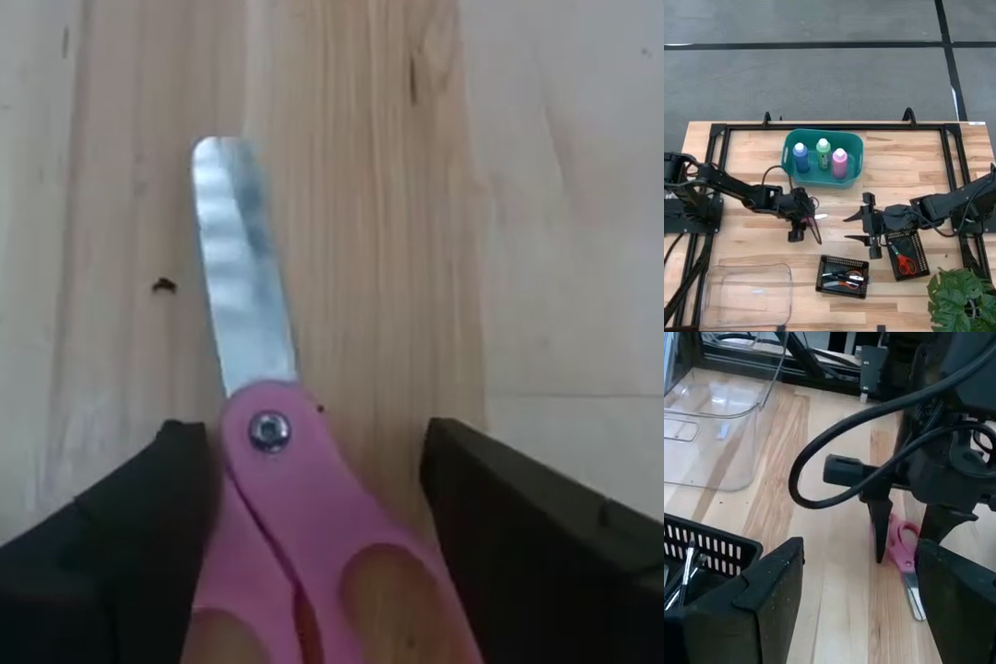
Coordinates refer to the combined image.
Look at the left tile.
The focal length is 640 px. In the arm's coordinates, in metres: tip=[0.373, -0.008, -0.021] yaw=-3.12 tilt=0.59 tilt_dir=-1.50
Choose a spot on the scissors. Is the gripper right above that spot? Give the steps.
Scissors: pixel (270, 460)
Where the gripper would land: (328, 448)
Gap right in the image ≈ -0.009 m
Gap up in the image ≈ -0.002 m
Image right, in the arm's axes = (cos(yaw), sin(yaw)) = (cos(-3.12), sin(-3.12)) = (-1.000, -0.022)
Image up, in the arm's axes = (-sin(yaw), cos(yaw)) = (0.022, -1.000)
Move = gap right × image right + gap up × image up = -0.009 × (-1.000, -0.022) + (-0.002) × (0.022, -1.000) = (0.009, 0.002) m
Target = tip + move = (0.373, -0.008) + (0.009, 0.002) = (0.382, -0.006) m
Distance to move = √(0.009² + 0.002²) = 0.009 m
Lined up (within 0.02 m)? 0.009 < 0.02, so yes
